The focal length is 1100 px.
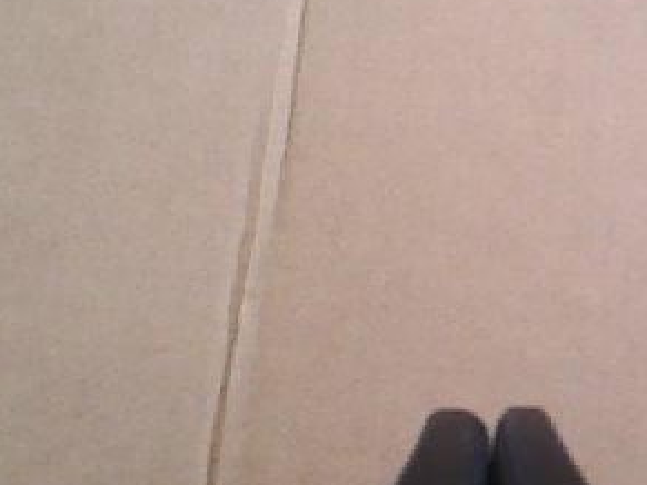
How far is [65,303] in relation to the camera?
24.6 centimetres

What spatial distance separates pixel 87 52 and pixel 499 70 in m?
0.093

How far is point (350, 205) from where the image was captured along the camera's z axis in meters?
0.239

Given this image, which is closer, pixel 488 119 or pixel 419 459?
pixel 419 459

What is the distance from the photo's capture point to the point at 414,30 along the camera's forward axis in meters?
0.243

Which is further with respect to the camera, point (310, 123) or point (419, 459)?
point (310, 123)

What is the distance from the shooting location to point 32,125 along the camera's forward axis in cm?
25.5

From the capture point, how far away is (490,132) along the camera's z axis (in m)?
0.236

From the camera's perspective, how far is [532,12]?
0.239 metres

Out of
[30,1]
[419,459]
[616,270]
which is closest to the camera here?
[419,459]

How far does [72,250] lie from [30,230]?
0.011 meters

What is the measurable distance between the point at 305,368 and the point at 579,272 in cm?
6.1

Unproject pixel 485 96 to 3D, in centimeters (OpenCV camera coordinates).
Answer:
(3.5, -3.2, 23.7)

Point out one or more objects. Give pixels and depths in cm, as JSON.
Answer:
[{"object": "outermost rounded panel", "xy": [494, 54], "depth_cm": 23.9}]

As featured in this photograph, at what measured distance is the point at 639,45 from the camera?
23.3 cm

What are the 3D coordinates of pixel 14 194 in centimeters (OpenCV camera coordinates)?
(-6.7, -1.1, 25.3)

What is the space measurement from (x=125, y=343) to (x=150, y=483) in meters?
0.030

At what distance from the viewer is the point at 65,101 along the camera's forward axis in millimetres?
255
